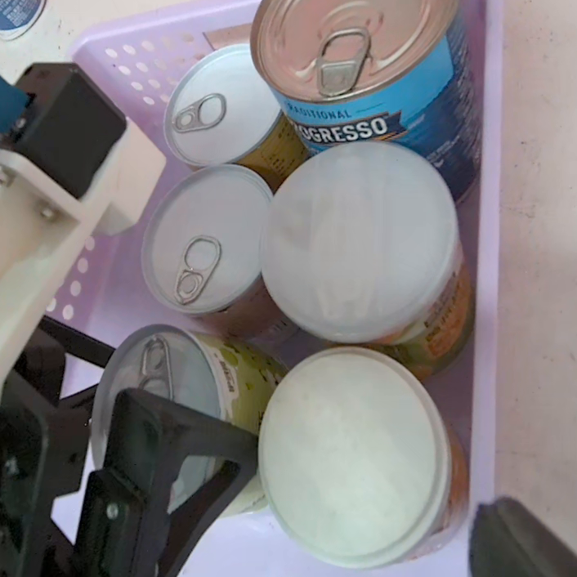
Input: Would the white-topped can at (x=357, y=461) go between two walls 2.9 centimetres apart? (yes/no)
Output: No.
Input: Work out which of the wide blue-labelled can at (x=365, y=8) and the white-topped can at (x=357, y=461) is closer to the camera.
Output: The white-topped can.
